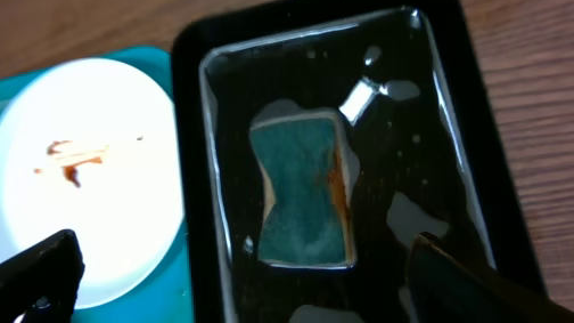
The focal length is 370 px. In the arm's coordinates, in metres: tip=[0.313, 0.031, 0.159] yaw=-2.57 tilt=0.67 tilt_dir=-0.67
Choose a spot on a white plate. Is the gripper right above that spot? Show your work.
White plate: pixel (95, 104)
Spot straight below the gripper: (298, 216)
Gap right in the image ~ -0.169 m
Gap up in the image ~ 0.083 m
Image right, in the arm's axes = (cos(yaw), sin(yaw)) = (cos(-2.57), sin(-2.57)) = (-0.841, -0.541)
Image up, in the arm's axes = (-sin(yaw), cos(yaw)) = (0.541, -0.841)
Move = gap right * image right + gap up * image up = -0.169 * (-0.841, -0.541) + 0.083 * (0.541, -0.841) = (0.187, 0.022) m
Target = tip + move = (0.313, 0.031) + (0.187, 0.022) = (0.500, 0.053) m
Length of the move = sqrt(0.187**2 + 0.022**2) = 0.188 m
Lined up (within 0.02 m)? 0.188 >= 0.02, so no
